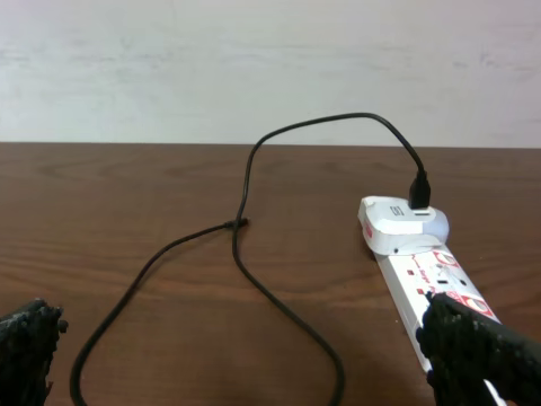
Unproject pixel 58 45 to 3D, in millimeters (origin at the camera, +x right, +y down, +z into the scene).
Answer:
(-321, -238, 518)

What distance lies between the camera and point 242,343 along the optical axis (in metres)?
0.282

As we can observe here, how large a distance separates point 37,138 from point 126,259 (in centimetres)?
38.8

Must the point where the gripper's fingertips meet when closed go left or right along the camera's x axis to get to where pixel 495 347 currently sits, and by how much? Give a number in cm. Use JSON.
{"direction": "right", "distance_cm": 5.2}

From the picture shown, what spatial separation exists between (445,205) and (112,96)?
500mm

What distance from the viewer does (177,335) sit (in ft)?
0.935

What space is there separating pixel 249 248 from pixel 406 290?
151mm

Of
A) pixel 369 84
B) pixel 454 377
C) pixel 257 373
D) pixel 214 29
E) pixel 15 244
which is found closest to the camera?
pixel 454 377

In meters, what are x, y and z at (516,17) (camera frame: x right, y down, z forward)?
(0.322, -0.244, 0.513)

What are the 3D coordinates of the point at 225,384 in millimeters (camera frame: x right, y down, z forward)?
(-31, 126, 252)

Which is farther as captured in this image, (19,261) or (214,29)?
(214,29)

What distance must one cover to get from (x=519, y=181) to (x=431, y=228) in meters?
0.258

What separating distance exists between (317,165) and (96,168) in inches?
12.89

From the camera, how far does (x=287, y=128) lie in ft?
1.917

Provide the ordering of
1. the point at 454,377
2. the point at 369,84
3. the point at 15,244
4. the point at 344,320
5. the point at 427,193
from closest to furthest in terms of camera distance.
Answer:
the point at 454,377
the point at 344,320
the point at 427,193
the point at 15,244
the point at 369,84

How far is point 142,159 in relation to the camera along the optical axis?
1.803 ft

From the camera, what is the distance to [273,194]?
0.470 metres

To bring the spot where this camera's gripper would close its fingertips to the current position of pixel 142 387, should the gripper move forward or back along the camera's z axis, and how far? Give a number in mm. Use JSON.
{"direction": "forward", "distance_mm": 152}

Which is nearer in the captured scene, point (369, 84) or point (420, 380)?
point (420, 380)

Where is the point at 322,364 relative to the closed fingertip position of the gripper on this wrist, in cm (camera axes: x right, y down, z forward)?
(4.7, 8.2, 17.5)

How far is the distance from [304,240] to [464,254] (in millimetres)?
155

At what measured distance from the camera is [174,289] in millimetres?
326

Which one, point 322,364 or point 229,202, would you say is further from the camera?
point 229,202

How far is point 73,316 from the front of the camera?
0.969 feet

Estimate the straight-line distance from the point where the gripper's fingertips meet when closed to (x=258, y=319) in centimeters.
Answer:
21.6

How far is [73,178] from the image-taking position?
499 millimetres

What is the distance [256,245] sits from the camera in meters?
0.383
